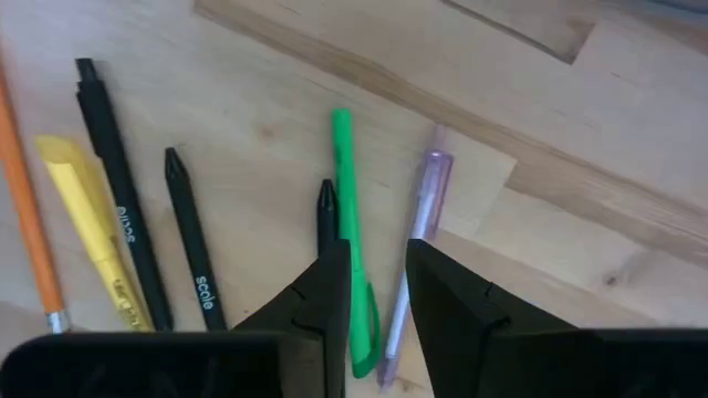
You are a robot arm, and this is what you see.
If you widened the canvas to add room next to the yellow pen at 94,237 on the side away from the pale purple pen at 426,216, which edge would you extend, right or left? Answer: left
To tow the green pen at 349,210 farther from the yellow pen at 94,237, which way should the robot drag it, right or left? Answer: right
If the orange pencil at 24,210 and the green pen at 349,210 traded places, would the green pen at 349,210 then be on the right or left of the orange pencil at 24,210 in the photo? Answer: left
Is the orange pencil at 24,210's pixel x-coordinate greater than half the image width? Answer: no
